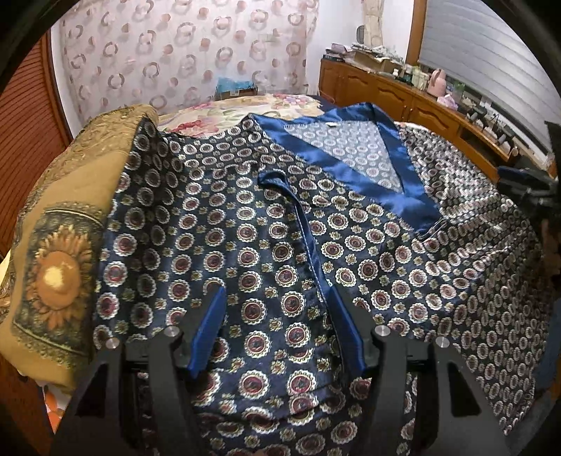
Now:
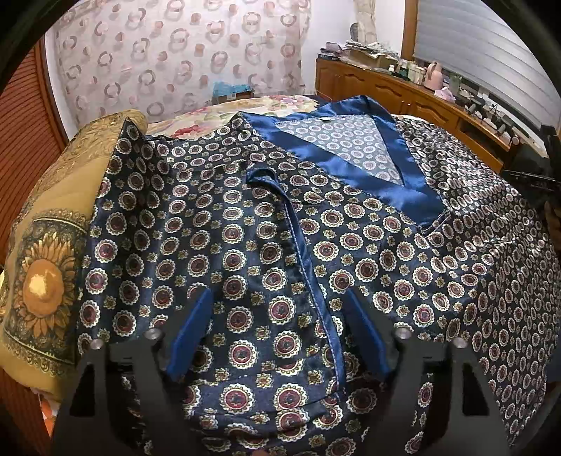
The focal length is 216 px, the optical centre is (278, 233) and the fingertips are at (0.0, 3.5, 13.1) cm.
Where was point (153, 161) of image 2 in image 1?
[168, 158]
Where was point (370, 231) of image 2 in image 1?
[372, 234]
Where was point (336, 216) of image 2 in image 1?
[342, 220]
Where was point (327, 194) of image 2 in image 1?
[333, 198]
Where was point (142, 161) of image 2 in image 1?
[158, 158]
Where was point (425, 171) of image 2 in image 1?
[424, 179]
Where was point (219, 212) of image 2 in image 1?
[233, 211]
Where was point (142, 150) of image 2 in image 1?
[158, 147]
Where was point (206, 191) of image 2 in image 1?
[219, 190]
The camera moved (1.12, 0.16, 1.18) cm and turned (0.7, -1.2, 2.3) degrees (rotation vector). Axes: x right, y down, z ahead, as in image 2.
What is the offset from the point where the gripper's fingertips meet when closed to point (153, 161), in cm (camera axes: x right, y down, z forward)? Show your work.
Same point in image 1: (168, 158)
Lens distortion: too large to triangulate
Depth ≈ 15.9 cm
Right of the camera ≈ -11.0 cm
Down from the camera ≈ -6.3 cm
Offset = (right, down, depth) − fingertips = (-11.0, -6.3, 15.9) − (0.0, 3.5, 13.1) = (-11.0, -9.8, 2.8) cm
Is that point where the fingertips would close? no
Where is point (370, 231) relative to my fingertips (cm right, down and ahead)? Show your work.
Same point in image 1: (372, 234)
Lens distortion: small
With the camera's turn undone = (372, 234) rotated by (-0.7, 1.2, -2.3) degrees = (377, 233)
Parallax in x = 377 − 370 = 7 px, too small to triangulate
Depth ≈ 14.4 cm
Right of the camera ≈ 6.6 cm
Down from the camera ≈ -0.1 cm
Offset = (right, down, depth) − fingertips = (6.6, -0.1, 14.4) − (0.0, 3.5, 13.1) = (6.6, -3.6, 1.3) cm
Is that point where the fingertips would close? no
